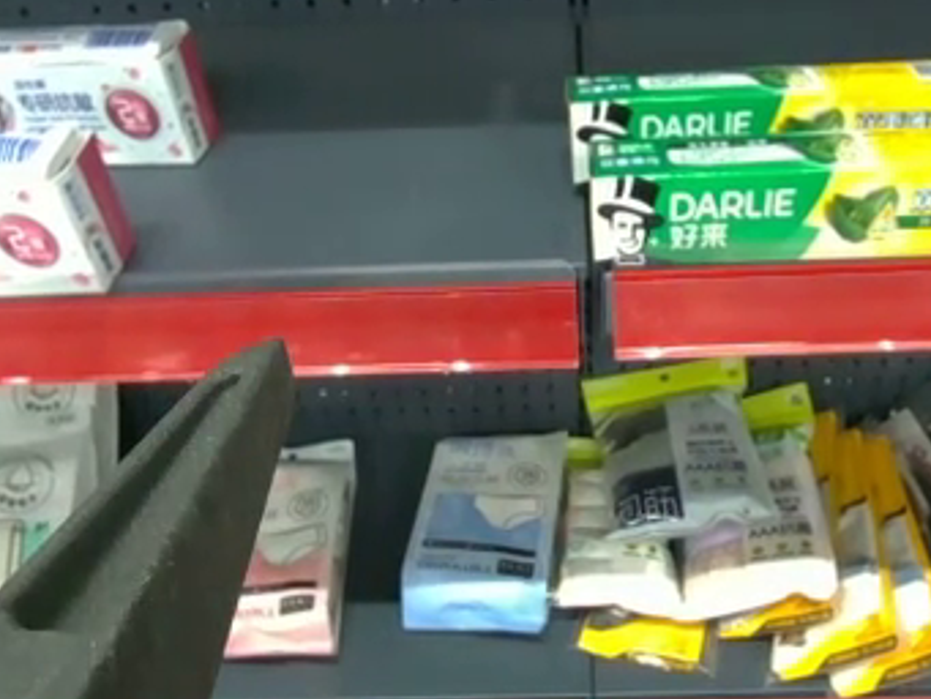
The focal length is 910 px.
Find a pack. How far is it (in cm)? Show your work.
Pixel: (479, 561)
Endpoints: (413, 527), (555, 537)
Size in pixels = sqrt((555 - 413)^2 + (537 - 527)^2) = 142 px
Physical size: about 12.1 cm
Depth = focal length * physical size / size in pixels = 910 * 12.1 / 142 = 77.5 cm
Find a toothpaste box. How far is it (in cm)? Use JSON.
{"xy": [105, 77], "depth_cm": 46.2}
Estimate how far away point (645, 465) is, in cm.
78.1
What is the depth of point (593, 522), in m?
0.774
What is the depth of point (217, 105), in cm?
54.8
